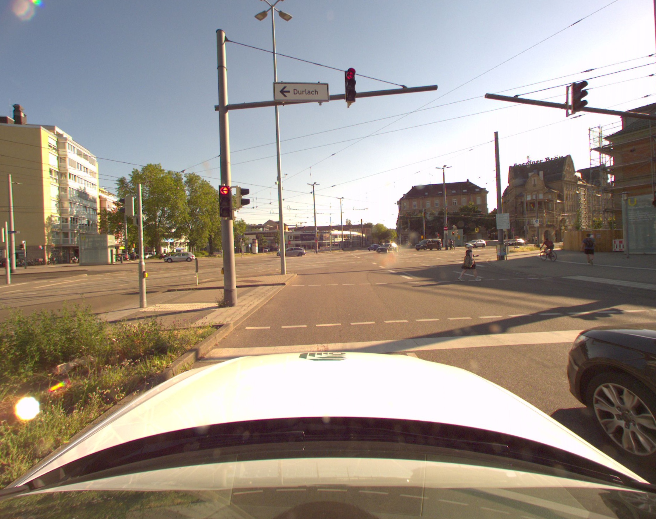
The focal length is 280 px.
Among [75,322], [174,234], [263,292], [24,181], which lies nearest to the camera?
[75,322]

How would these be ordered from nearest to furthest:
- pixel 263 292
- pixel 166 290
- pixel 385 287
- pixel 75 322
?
pixel 75 322, pixel 263 292, pixel 385 287, pixel 166 290

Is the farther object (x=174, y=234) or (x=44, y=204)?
(x=174, y=234)

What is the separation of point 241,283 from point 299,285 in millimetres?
2427

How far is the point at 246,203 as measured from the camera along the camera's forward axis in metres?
7.48

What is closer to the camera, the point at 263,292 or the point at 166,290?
the point at 263,292

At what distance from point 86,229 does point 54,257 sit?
9.83 m

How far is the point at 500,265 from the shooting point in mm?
19052

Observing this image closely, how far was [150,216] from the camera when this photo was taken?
179 ft

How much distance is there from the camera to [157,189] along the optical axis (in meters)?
51.6

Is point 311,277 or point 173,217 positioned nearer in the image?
point 311,277

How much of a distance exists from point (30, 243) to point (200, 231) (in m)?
27.7

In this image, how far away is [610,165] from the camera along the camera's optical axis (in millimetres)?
27445

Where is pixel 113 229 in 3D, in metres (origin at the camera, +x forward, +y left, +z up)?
(51.50, 40.17, 5.46)

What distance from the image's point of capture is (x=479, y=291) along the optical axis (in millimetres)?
9478

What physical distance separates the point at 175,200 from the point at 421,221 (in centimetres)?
6184

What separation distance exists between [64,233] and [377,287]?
65.3 meters

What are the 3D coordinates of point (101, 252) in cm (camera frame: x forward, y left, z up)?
(3862, 3180, 94)

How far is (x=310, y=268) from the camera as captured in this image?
19.7 metres

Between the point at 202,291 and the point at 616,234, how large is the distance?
33.6 meters

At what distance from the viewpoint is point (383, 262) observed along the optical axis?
2395 cm

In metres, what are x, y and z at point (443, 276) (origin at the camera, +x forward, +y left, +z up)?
(14.00, -5.60, -0.79)

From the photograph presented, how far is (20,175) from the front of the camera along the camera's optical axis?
43.8 meters
